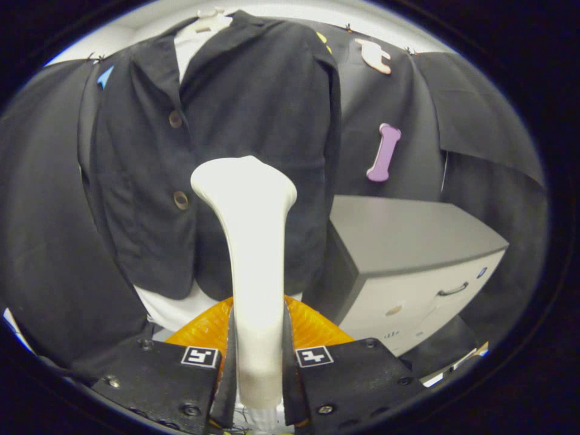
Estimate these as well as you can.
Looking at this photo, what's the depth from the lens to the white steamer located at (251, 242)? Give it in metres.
0.119 m or so.

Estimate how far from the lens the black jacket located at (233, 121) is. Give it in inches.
Roughly 7.5 in from the viewpoint.

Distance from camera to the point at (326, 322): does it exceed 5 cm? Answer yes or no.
yes

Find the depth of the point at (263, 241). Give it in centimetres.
Close to 12.1 cm.

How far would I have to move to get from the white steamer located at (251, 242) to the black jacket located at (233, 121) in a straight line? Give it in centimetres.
~16.8 cm

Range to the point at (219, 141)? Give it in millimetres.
I'd estimate 197 mm.

